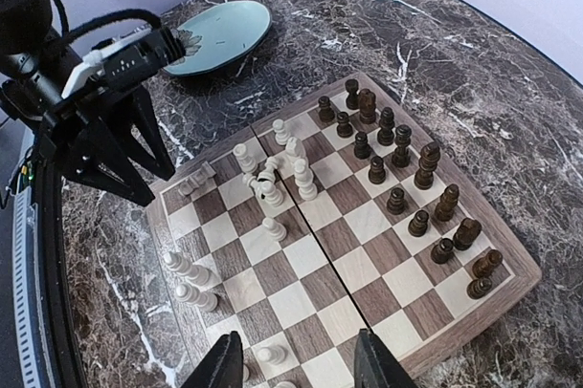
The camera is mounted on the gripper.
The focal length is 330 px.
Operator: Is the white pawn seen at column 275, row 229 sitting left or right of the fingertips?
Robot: left
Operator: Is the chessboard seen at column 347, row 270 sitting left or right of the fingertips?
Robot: right
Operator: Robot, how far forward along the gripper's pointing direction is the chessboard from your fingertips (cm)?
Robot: 13.5
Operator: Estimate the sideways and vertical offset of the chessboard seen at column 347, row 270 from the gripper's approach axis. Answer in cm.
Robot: right by 3.9, down by 8.3
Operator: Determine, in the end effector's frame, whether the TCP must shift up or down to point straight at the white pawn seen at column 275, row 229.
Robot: down
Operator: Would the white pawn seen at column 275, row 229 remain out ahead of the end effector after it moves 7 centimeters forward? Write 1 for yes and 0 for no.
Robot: 1
